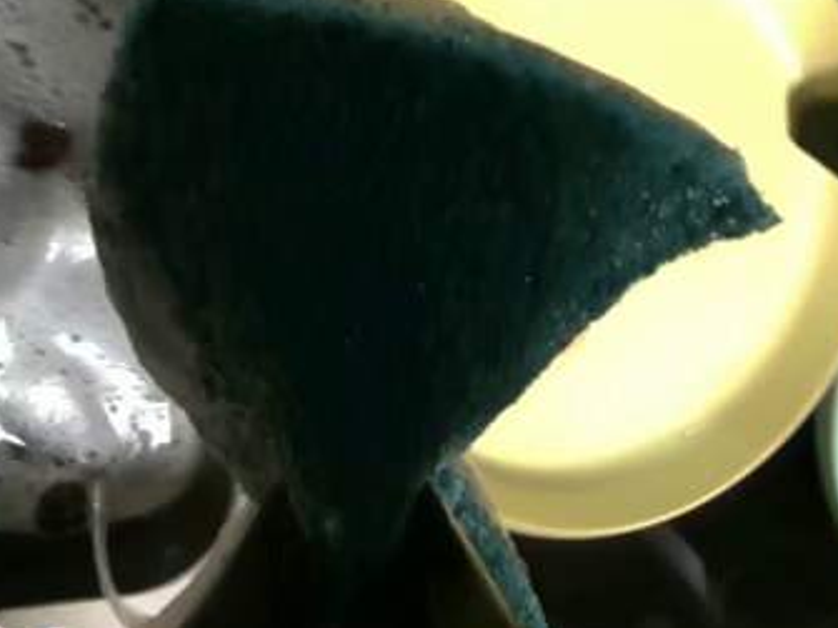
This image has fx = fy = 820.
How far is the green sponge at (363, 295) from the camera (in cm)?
8.7
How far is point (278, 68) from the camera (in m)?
0.083
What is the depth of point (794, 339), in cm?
26.1
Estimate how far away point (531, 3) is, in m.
0.220
